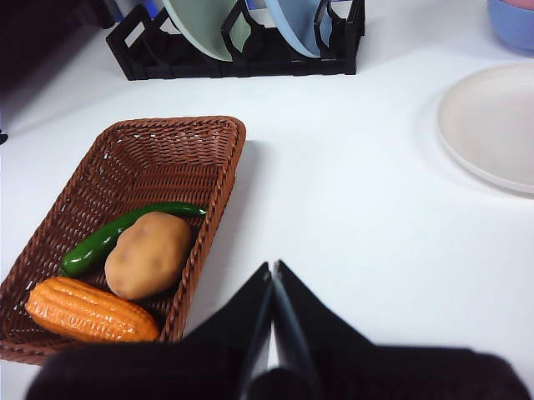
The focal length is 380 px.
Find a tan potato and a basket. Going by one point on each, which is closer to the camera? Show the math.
Tan potato: at (145, 262), depth ≈ 32.6 cm
Basket: at (143, 162), depth ≈ 49.1 cm
Comparison: 32.6 < 49.1
Closer: tan potato
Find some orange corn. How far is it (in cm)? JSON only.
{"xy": [69, 307], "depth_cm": 32.1}
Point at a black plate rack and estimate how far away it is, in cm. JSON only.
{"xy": [160, 54], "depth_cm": 64.6}
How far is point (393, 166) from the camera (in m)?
0.431
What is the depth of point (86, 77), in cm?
70.7
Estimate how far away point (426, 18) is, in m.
0.609
